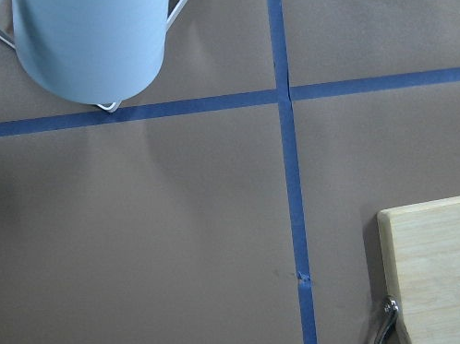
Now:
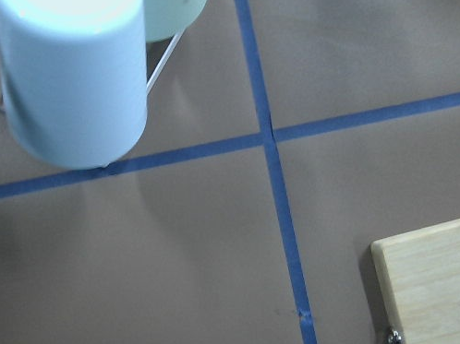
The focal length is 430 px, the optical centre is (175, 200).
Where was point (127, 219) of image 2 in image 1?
[131, 169]
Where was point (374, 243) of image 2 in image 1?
[381, 212]
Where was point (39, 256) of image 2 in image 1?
[38, 200]
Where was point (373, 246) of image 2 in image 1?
[380, 215]
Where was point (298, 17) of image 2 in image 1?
out of view
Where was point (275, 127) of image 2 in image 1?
[292, 85]
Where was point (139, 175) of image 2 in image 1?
[147, 124]
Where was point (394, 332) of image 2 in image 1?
[392, 301]
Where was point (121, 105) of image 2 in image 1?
[142, 35]
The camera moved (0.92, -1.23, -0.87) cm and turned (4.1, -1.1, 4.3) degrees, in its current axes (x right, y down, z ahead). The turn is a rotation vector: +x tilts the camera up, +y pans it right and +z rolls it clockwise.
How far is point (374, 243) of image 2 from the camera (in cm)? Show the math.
In image 1: (381, 212)
Lens distortion: small
Corrected for the turn = (381, 212) rotated by (-4.1, 1.1, -4.3) degrees = (393, 227)
Shift in x = 393 - 374 = 19 px
Pixels from centre = 393 - 175 = 218 px
Depth = (focal length * move right - pixels from centre * move ahead) / shift = (430 * 0.92 - 218 * (-0.87)) / 19 = (395.6 - (-189.66)) / 19 = 585.26 / 19 = 30.8 cm
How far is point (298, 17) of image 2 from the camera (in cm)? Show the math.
In image 1: out of view, so can't triangulate
Estimated depth ≈ 31.7 cm
